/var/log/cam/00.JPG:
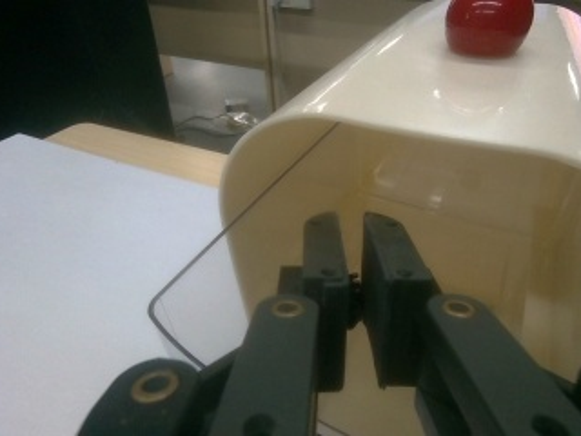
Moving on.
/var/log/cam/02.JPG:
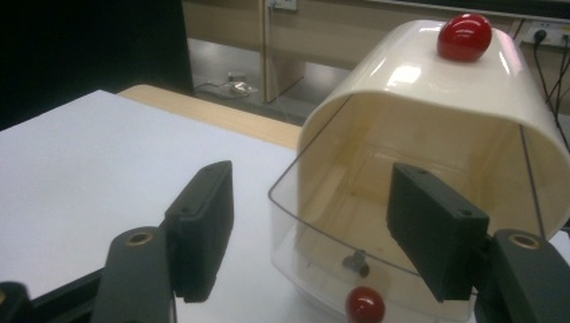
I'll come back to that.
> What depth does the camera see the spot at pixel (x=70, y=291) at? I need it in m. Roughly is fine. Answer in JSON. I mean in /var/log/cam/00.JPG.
{"estimate_m": 0.35}
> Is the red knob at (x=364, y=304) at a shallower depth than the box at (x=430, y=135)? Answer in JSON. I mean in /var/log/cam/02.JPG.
{"estimate": true}
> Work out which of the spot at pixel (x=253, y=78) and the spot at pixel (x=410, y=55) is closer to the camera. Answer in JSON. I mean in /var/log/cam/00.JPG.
{"estimate": "spot at pixel (x=410, y=55)"}
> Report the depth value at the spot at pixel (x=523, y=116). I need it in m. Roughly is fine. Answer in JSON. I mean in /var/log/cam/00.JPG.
{"estimate_m": 0.08}
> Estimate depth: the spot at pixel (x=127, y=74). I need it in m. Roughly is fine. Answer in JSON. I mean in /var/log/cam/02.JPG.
{"estimate_m": 1.12}
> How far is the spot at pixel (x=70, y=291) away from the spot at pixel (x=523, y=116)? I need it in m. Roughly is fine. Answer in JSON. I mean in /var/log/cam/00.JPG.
{"estimate_m": 0.37}
